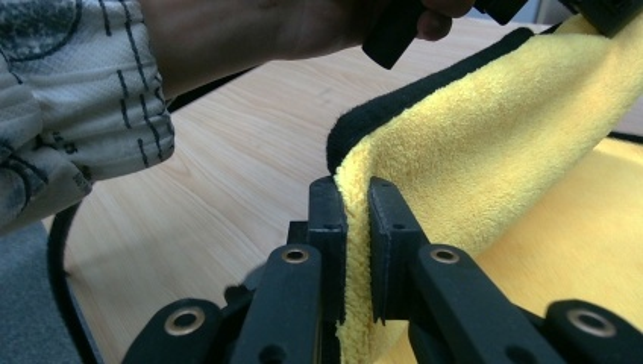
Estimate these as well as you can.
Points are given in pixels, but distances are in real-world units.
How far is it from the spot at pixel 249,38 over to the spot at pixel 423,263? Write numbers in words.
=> fourteen centimetres
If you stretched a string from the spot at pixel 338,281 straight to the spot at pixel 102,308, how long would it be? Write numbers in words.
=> twenty-three centimetres
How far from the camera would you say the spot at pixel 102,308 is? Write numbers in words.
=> twenty-three centimetres
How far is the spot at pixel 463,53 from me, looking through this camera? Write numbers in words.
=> forty-two centimetres
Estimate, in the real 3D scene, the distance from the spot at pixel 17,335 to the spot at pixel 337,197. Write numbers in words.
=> one hundred thirty-three centimetres
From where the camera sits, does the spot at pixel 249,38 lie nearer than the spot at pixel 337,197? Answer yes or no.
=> no
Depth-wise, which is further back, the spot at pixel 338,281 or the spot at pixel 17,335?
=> the spot at pixel 17,335
